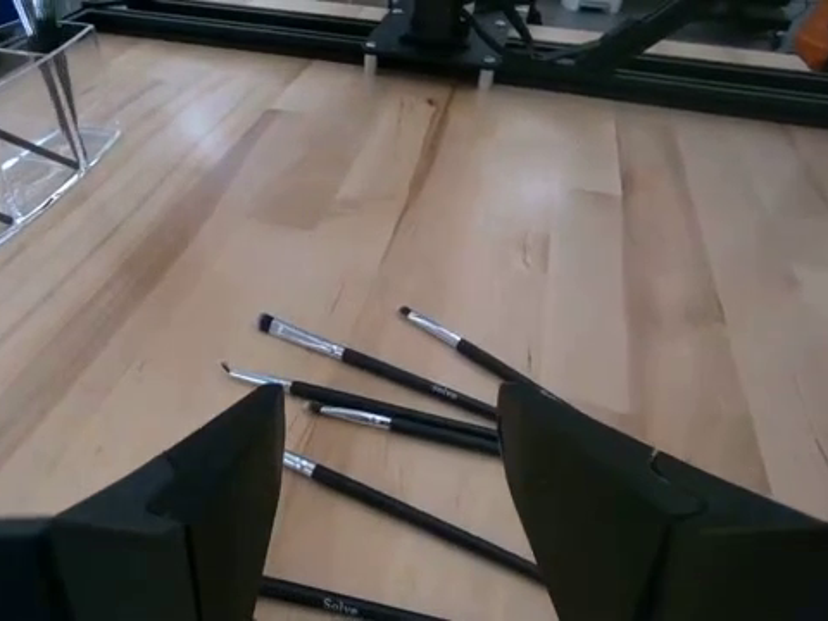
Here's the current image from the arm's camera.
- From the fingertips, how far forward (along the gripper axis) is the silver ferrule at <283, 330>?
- 157 millimeters
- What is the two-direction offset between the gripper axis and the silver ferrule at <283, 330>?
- Left 40 millimeters, down 44 millimeters
